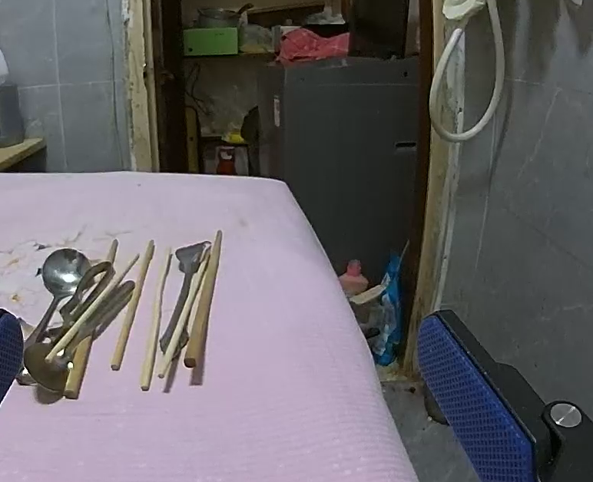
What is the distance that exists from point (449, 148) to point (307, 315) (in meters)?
0.86

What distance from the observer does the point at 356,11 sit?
166.3cm

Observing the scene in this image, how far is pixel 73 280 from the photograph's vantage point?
0.35 m

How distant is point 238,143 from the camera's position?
2.13 metres

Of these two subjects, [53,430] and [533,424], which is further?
[53,430]

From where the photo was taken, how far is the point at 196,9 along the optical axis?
200.4 centimetres

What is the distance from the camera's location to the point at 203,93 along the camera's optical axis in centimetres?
216.4

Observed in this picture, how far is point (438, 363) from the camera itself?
0.10 metres

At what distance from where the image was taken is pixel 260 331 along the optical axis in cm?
31.6

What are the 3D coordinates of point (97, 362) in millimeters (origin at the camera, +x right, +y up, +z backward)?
(-121, -80, -272)

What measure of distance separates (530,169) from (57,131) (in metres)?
1.04

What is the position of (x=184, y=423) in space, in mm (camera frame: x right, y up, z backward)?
(-55, -98, -232)

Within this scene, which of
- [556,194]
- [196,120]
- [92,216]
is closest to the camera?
[92,216]

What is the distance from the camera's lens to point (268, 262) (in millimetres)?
413

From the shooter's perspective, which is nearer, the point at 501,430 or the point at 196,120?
the point at 501,430

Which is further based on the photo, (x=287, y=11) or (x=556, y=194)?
(x=287, y=11)

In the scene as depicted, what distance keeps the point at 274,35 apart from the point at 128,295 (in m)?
1.95

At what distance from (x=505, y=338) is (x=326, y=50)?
1.35 m

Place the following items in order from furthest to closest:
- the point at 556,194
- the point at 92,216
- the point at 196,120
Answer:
the point at 196,120
the point at 556,194
the point at 92,216

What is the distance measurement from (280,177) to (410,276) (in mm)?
512

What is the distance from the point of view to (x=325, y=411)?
24.7 cm

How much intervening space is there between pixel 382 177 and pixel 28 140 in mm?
1032

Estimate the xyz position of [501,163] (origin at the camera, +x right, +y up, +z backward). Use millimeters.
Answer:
(484, 164, -1023)
